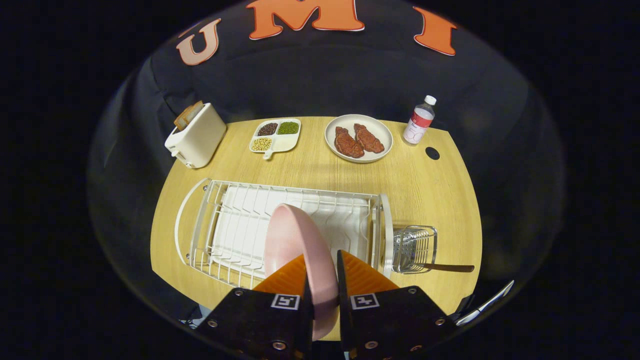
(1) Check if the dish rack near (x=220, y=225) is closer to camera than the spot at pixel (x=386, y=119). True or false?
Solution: true
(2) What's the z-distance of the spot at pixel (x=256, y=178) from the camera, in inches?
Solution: 16.0 inches
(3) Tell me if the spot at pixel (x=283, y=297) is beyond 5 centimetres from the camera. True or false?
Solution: true
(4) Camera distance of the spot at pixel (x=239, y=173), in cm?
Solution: 41.9 centimetres
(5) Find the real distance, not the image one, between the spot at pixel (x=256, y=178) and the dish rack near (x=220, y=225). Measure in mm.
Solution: 171 millimetres
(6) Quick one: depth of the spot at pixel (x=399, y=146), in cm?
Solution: 42.8 centimetres
